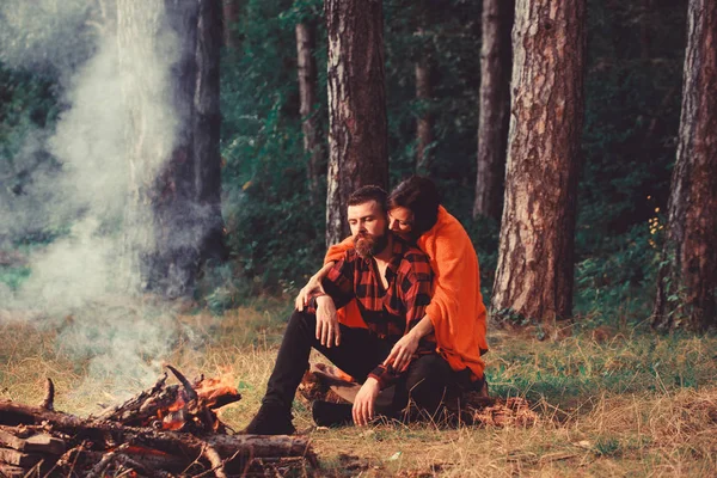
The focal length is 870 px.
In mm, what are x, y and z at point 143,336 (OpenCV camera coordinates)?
(-1934, 878, 7879)

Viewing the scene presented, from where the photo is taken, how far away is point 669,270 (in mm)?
8148

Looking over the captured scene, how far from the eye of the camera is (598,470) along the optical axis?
4.25 meters

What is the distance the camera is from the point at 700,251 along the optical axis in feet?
26.3

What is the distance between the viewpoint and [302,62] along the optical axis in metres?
16.9

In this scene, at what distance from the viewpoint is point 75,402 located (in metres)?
5.91

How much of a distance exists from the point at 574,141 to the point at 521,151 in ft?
1.51

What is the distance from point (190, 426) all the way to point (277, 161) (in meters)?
12.0

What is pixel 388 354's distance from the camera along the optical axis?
5.20m

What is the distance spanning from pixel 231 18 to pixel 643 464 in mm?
20031

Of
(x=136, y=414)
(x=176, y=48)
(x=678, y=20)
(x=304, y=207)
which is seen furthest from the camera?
(x=678, y=20)

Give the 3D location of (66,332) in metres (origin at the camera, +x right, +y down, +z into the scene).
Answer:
(-2.62, 0.84, 7.82)

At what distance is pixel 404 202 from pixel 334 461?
1497 millimetres

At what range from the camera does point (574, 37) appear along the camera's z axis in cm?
755

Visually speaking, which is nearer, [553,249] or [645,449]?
[645,449]

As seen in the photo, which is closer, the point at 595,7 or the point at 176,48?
the point at 176,48

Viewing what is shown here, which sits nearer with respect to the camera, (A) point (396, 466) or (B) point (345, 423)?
(A) point (396, 466)

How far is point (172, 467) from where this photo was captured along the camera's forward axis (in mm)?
4012

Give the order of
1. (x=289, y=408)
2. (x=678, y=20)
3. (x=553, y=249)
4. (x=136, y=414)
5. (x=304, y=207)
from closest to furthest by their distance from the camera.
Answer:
1. (x=136, y=414)
2. (x=289, y=408)
3. (x=553, y=249)
4. (x=304, y=207)
5. (x=678, y=20)

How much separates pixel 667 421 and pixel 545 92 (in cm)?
356

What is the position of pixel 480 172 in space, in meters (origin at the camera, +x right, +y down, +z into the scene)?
(2.04, -1.11, 14.57)

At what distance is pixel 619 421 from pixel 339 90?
412 centimetres

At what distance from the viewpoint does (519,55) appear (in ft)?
25.4
